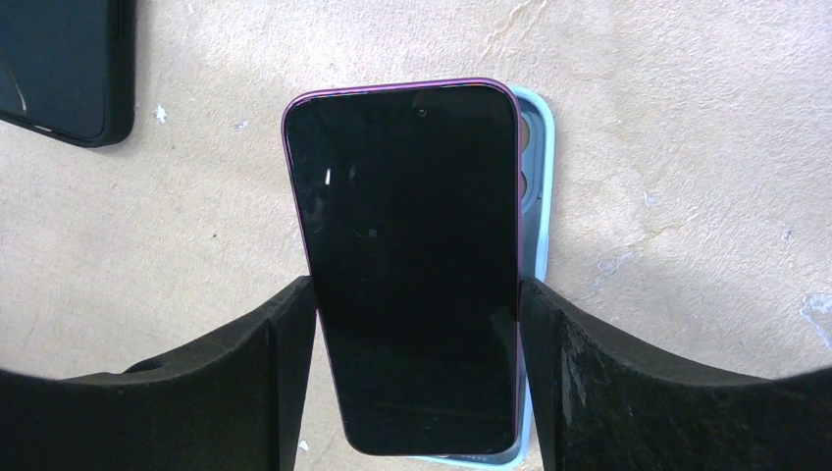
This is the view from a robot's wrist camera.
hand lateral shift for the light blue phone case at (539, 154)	Right: 4.1 centimeters.
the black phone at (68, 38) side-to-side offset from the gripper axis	Left: 13.3 centimeters.
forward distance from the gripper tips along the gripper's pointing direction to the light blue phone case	3.3 centimeters.
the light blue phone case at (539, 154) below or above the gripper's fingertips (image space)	Above.
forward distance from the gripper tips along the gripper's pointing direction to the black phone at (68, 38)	7.9 centimeters.
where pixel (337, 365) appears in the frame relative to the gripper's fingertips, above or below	Below.
